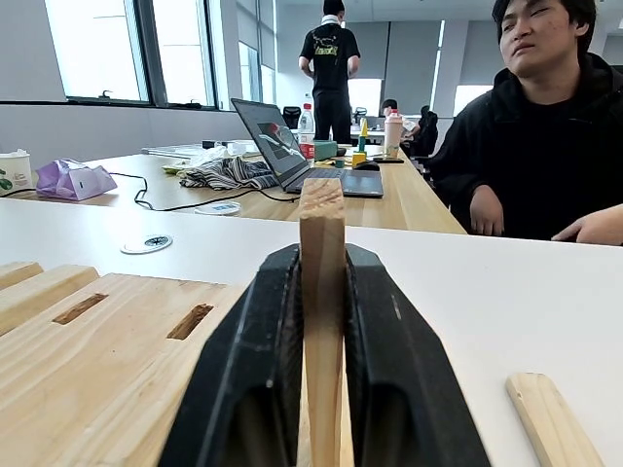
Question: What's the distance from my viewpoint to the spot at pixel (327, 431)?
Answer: That's 105mm.

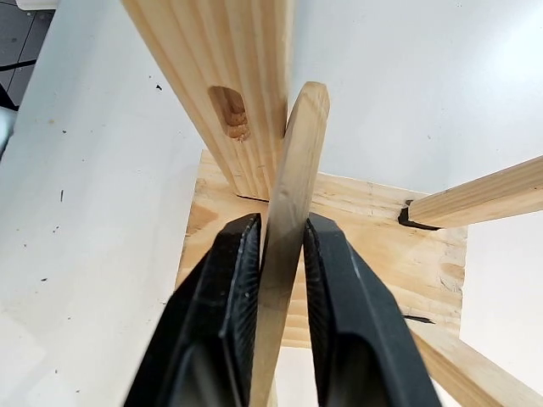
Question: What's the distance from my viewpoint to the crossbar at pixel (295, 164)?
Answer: That's 93mm.

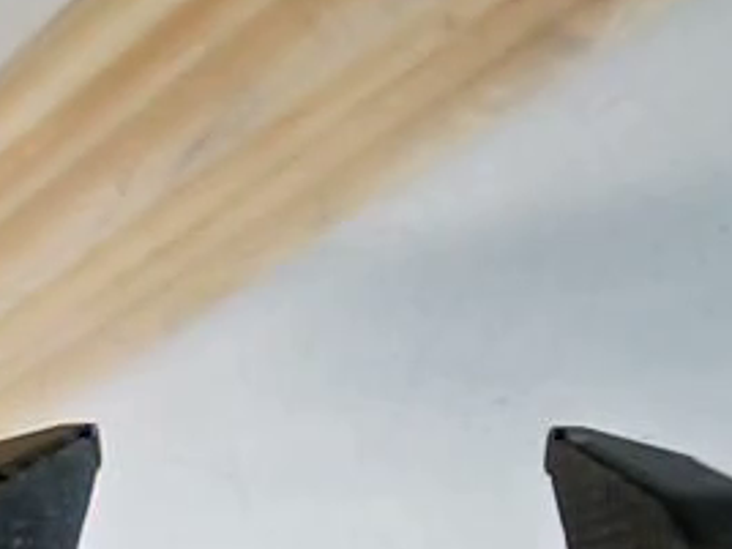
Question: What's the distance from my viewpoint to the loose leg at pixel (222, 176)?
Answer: That's 119mm.

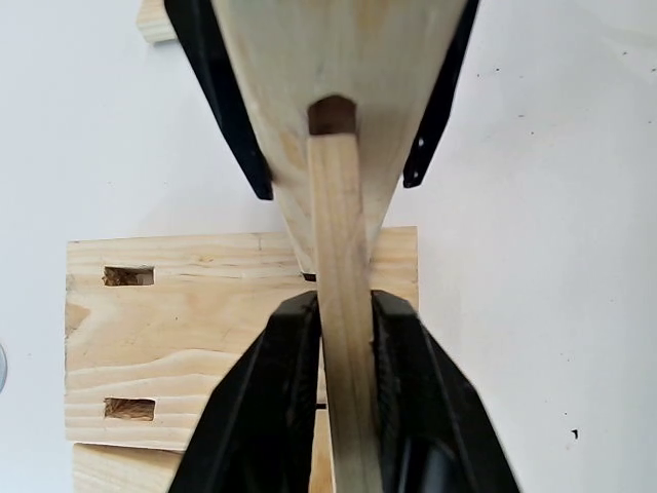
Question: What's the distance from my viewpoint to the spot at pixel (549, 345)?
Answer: That's 206mm.

